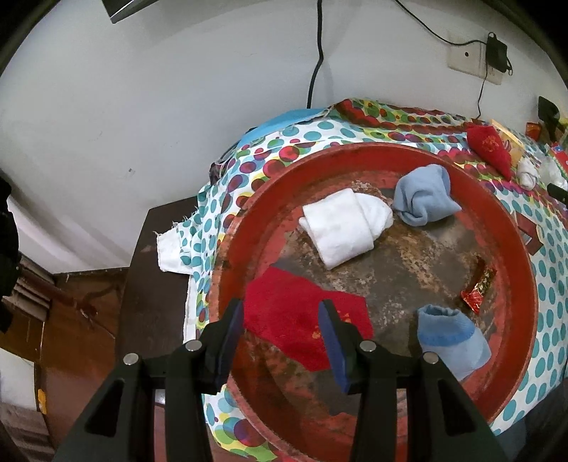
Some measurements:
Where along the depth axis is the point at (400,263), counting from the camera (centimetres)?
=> About 18.6 cm
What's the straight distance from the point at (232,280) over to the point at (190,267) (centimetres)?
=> About 23.2 cm
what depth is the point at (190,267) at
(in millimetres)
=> About 384 mm
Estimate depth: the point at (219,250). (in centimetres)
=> About 18.8 cm
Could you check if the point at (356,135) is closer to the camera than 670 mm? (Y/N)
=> Y
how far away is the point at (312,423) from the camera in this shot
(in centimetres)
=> About 13.2 cm
